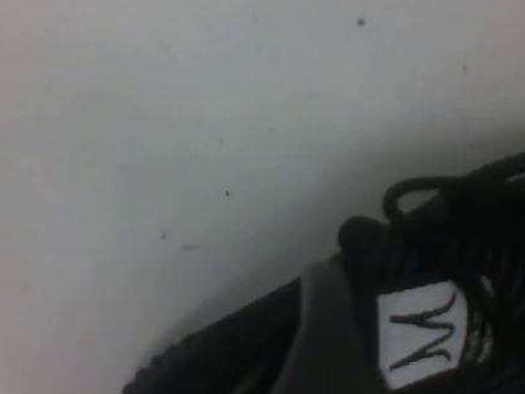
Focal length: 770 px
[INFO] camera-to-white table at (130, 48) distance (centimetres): 35
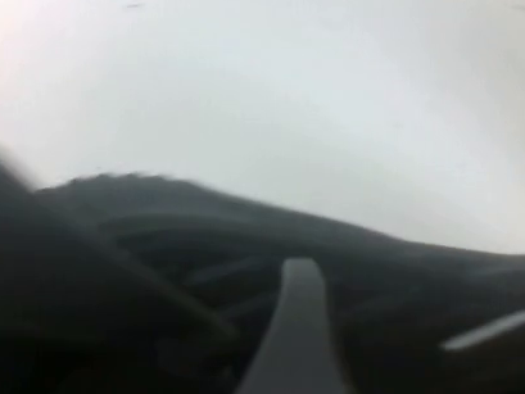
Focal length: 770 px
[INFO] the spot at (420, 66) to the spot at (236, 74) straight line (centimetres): 10
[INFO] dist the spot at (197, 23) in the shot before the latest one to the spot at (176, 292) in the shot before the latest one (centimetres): 12
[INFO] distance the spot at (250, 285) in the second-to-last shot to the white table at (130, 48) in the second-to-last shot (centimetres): 12
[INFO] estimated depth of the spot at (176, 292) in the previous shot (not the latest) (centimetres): 31
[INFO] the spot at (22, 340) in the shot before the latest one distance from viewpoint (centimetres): 31
